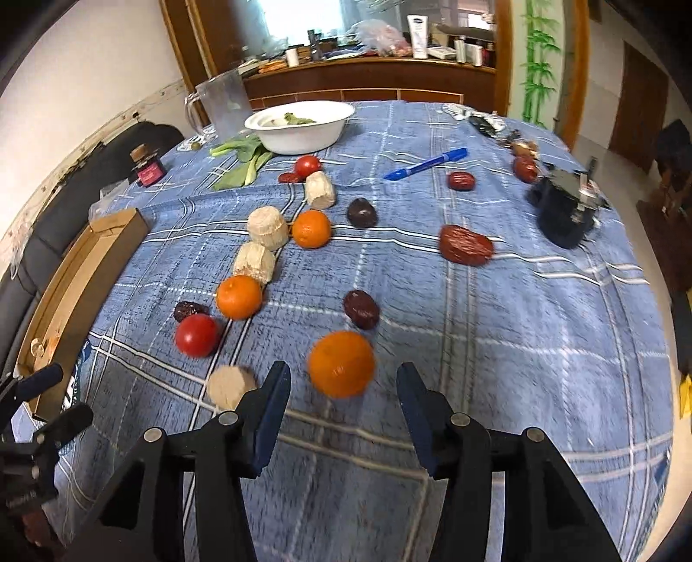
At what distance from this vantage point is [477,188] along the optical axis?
0.234 metres

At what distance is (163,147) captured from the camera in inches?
38.81

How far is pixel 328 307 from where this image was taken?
0.591ft

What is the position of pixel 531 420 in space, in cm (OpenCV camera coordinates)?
(11.0, 7.1, 11.3)

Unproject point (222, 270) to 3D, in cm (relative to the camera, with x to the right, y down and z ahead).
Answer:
(-10.6, -2.4, 21.7)

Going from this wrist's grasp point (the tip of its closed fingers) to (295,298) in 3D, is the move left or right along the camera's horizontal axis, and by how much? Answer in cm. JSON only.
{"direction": "left", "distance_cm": 3.5}

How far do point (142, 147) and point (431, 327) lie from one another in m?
0.576

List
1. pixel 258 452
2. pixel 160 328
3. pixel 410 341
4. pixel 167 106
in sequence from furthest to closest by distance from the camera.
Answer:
pixel 167 106, pixel 160 328, pixel 410 341, pixel 258 452

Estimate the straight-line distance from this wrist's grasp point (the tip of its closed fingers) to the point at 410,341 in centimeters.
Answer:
5.1

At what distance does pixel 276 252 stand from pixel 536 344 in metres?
0.213

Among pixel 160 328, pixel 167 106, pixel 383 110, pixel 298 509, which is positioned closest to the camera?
pixel 298 509

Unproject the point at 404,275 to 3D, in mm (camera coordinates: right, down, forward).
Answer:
(45, -16, 187)

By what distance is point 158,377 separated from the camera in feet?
0.539

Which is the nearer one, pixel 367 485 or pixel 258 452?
pixel 258 452

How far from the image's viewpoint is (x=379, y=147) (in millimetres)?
305

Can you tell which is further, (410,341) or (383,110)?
(383,110)

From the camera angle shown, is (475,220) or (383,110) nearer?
(475,220)

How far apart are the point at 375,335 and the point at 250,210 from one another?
0.642ft

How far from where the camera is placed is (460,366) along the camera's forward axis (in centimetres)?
14.3

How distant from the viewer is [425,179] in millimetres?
253

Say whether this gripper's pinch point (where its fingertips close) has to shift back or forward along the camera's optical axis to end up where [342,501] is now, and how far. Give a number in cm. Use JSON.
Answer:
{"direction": "back", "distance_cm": 2.0}

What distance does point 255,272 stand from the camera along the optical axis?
0.185m

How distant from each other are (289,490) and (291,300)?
12.8 centimetres

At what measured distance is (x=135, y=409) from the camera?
0.149 meters

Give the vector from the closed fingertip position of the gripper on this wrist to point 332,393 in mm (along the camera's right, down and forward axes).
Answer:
(-6, 13, 1)

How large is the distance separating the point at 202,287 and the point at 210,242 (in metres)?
0.058

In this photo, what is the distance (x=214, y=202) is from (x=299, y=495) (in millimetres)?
314
